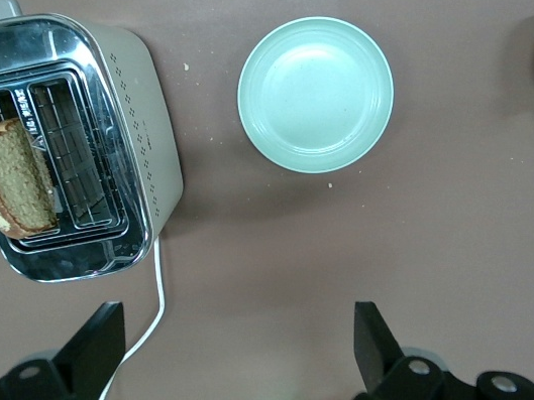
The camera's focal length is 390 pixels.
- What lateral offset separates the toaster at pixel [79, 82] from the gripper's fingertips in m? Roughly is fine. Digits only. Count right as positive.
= -0.15
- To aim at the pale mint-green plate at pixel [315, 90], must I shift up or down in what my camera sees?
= up
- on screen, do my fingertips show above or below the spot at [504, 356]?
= above
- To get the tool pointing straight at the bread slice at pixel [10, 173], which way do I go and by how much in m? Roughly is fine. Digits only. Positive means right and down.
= -0.21, -0.04
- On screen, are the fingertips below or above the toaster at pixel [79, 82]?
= below
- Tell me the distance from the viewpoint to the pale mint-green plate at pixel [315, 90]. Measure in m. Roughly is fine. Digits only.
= 0.52
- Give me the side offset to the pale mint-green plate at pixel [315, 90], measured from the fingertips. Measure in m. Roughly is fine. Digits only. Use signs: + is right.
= +0.08
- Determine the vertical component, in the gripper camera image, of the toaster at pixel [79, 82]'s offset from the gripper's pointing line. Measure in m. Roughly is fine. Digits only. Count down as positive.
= -0.12
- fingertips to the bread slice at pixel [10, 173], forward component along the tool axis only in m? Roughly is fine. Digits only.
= 0.18
